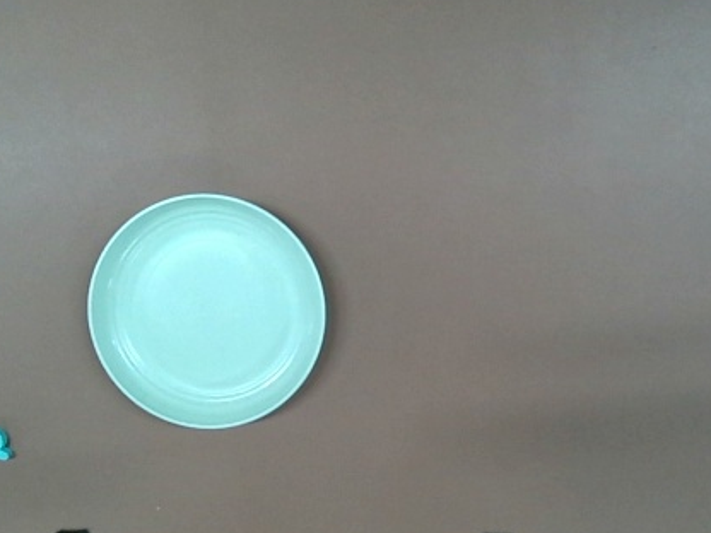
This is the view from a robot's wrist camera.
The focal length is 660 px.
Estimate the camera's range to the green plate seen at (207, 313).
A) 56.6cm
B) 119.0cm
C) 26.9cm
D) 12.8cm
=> A
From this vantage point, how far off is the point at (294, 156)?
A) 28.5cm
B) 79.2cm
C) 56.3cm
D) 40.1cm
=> C
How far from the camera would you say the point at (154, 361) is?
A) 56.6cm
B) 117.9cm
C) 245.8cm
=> A
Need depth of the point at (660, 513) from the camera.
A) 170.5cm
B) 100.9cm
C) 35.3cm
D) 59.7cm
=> D
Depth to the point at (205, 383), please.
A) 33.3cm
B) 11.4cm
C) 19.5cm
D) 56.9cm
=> D
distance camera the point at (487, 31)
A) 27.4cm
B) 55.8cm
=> B
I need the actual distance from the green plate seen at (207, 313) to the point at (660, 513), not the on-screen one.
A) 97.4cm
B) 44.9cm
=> B
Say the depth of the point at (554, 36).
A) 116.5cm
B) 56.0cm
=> B
